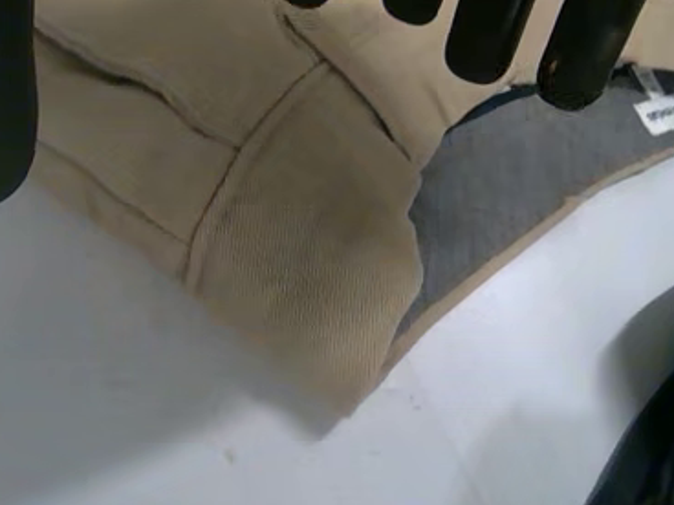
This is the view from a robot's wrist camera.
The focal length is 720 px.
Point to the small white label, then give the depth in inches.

(669, 112), 13 in

